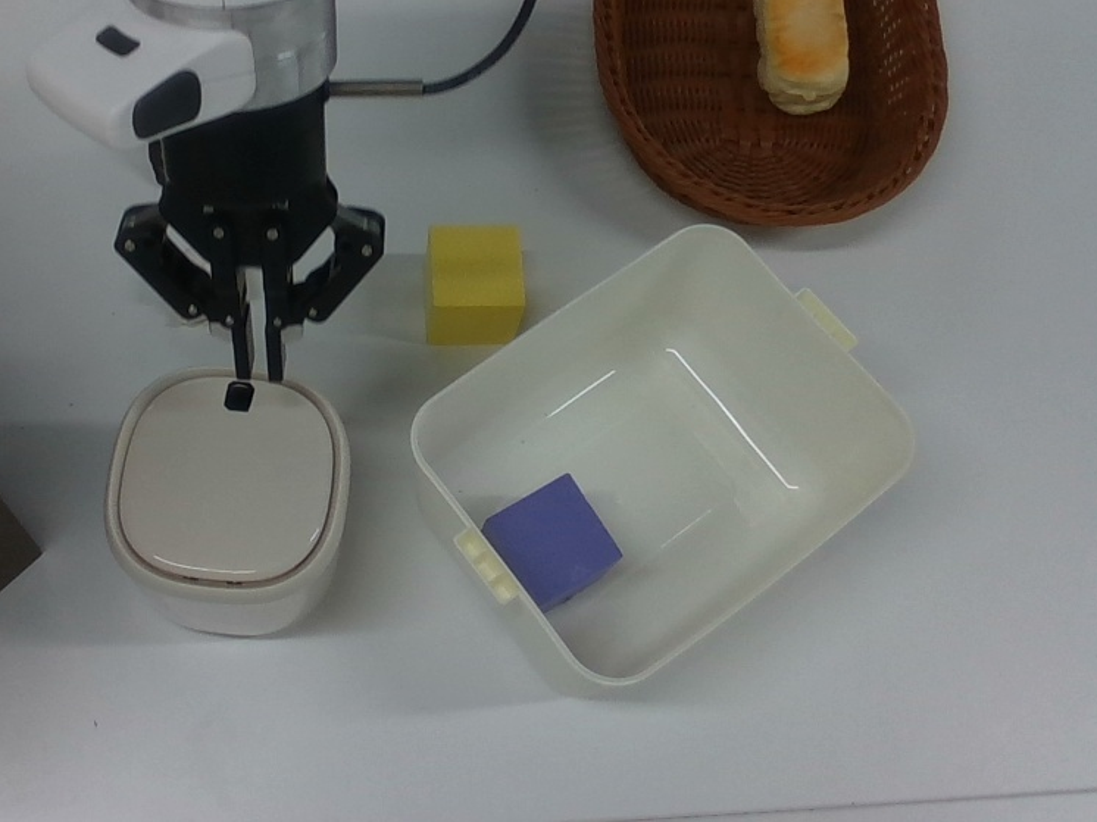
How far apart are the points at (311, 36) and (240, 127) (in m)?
0.050
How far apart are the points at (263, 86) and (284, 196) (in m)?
0.062
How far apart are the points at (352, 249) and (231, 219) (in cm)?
5.9
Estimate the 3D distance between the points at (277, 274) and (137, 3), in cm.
15.3
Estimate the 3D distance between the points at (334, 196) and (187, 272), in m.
0.091
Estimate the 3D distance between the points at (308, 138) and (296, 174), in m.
0.017
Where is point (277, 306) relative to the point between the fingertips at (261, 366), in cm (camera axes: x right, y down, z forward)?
1.1, -3.2, -4.3
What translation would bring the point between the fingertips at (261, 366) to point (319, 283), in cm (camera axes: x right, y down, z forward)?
3.2, -4.4, -3.2
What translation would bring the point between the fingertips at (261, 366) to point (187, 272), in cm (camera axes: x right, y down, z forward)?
-3.5, -4.9, -2.8
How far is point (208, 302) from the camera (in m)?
0.653
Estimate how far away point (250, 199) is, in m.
0.576
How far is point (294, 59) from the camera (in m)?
0.535
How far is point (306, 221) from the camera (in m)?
0.614
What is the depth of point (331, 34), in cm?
55.2
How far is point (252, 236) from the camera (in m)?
0.620
